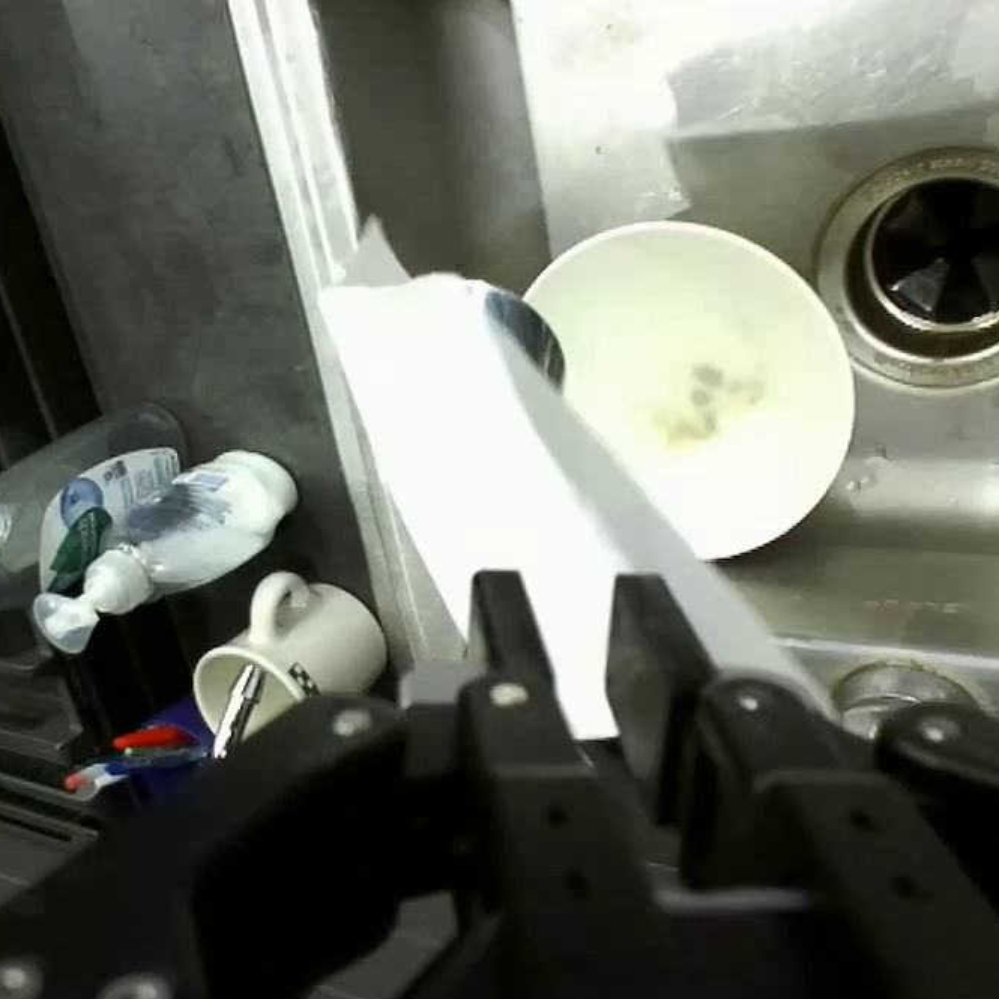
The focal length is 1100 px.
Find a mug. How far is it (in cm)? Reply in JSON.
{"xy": [313, 648], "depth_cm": 59.9}
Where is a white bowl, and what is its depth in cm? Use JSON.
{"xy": [706, 362], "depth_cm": 57.4}
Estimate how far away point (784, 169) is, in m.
0.545
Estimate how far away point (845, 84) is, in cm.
51.3
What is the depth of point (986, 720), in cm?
12.6
